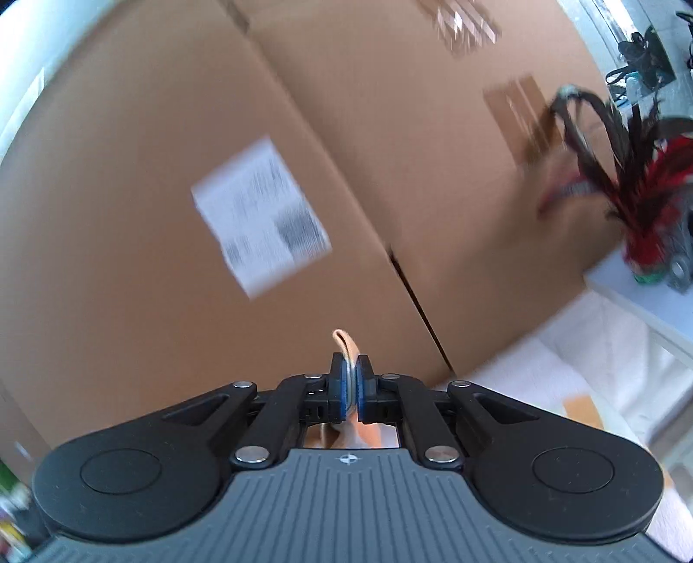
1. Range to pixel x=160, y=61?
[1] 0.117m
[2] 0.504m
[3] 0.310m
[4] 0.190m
4
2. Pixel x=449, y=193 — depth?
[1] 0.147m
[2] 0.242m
2
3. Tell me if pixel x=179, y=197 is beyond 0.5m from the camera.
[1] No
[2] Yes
1
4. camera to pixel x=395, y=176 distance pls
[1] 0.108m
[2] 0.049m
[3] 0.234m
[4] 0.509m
3
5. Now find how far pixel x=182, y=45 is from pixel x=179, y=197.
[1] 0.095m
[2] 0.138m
2
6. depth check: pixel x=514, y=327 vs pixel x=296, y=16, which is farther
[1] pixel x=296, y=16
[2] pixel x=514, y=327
2
